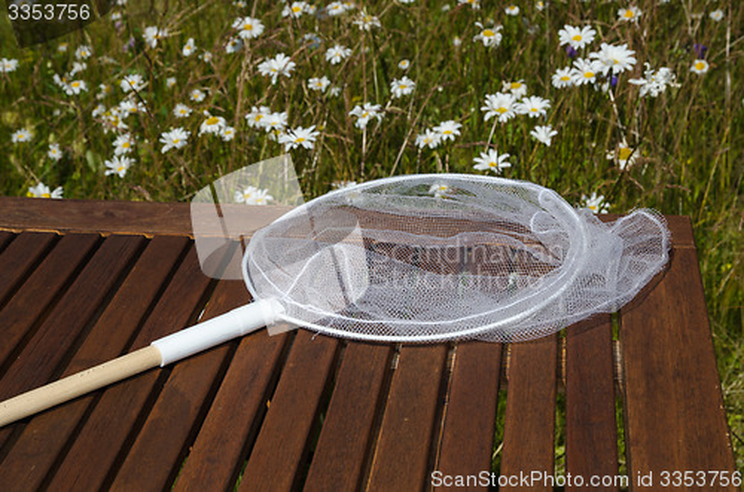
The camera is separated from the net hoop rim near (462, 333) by 989 millimeters.
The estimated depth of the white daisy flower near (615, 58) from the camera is 1380 millimeters.
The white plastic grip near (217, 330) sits 1003 millimeters from the camera.
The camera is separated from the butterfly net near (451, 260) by 1079 millimeters.
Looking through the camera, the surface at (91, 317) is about 1056 millimeters away.
